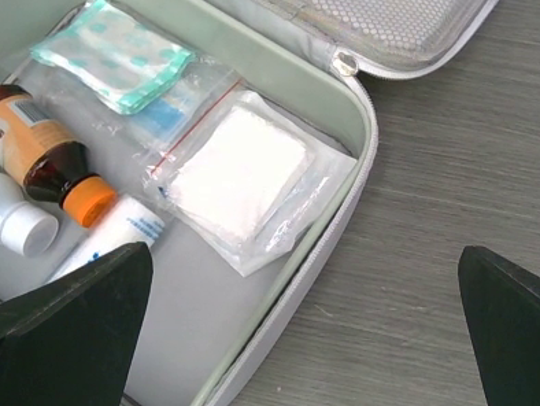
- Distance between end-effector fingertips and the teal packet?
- About 25.8 centimetres
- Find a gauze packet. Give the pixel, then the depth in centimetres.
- (x=243, y=173), 33.0 centimetres
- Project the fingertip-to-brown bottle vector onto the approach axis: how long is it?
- About 13.9 centimetres
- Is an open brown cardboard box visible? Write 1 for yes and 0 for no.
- 0
